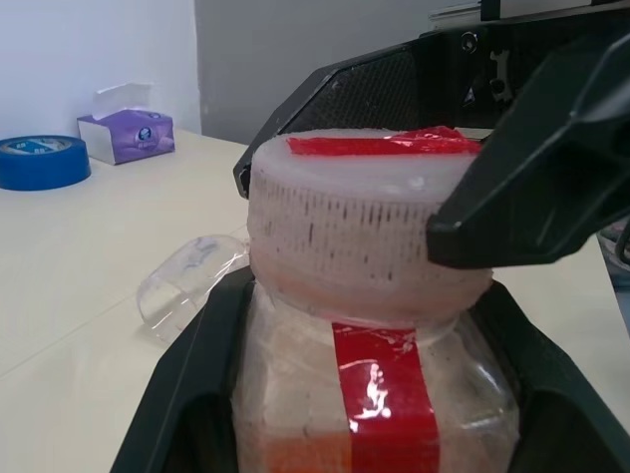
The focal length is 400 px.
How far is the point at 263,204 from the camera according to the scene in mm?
62

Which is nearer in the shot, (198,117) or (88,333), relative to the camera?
(88,333)

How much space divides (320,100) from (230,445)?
69 mm

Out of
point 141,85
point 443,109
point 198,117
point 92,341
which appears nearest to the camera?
point 443,109

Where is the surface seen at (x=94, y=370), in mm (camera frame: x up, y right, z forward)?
(-91, -150, 264)

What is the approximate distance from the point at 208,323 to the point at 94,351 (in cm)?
26.2

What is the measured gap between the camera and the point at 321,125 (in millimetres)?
88

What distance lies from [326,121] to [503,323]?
55 millimetres

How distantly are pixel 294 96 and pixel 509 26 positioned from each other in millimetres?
61

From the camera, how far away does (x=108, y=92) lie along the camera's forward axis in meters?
0.625

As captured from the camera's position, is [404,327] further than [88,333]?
No

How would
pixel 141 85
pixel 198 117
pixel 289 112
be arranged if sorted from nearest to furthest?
pixel 289 112 → pixel 141 85 → pixel 198 117

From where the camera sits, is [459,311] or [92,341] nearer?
[459,311]

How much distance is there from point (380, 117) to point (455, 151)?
1.56 inches

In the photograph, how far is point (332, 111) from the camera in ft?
0.291

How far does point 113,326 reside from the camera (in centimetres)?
30.2

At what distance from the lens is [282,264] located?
0.061 meters

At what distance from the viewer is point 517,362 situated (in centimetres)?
6.1

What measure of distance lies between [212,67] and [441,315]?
2.991 ft

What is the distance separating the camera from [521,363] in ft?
0.201

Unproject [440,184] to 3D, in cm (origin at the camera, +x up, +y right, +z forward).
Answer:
(0.8, 1.8, 5.7)

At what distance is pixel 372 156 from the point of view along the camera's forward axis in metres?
0.063

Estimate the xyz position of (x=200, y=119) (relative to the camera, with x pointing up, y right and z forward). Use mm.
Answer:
(276, -268, 925)
